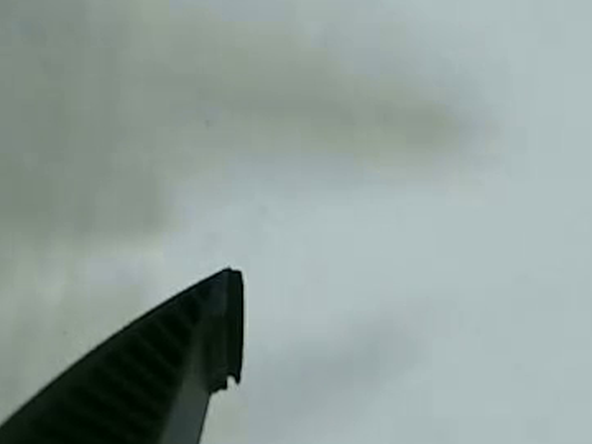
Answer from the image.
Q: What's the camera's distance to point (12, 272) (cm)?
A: Maybe 13.5 centimeters.
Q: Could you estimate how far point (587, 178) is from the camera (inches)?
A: Close to 6.5 inches.
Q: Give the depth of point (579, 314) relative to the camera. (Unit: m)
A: Maybe 0.179 meters.
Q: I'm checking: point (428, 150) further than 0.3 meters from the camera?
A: nope
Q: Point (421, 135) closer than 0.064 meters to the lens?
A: nope
